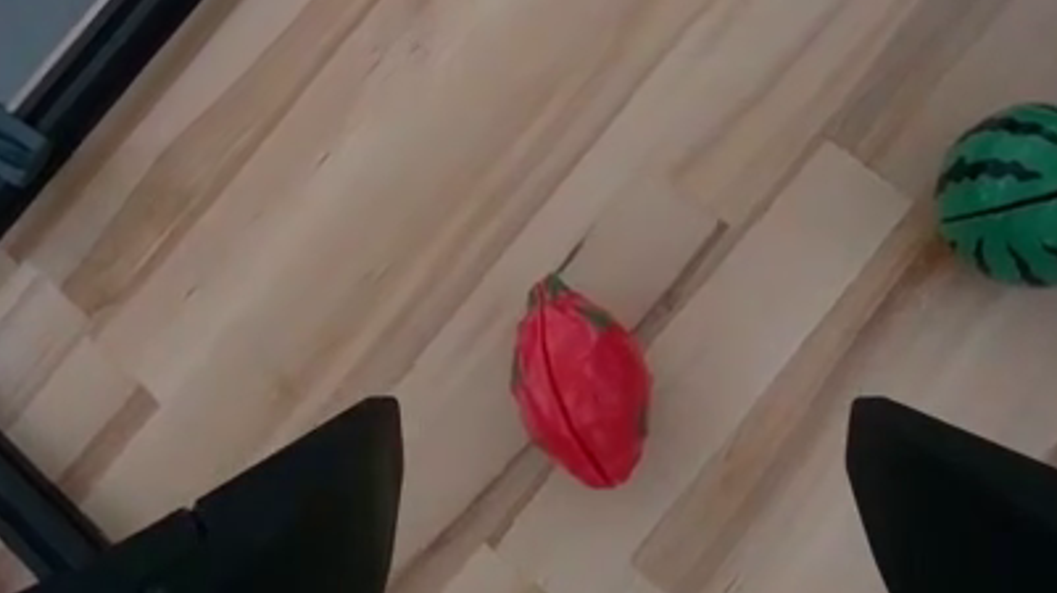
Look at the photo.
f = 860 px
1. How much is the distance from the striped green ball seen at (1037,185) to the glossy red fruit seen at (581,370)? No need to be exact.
159 mm.
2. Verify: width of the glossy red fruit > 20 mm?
Yes.
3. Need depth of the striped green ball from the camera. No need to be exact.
272 mm.
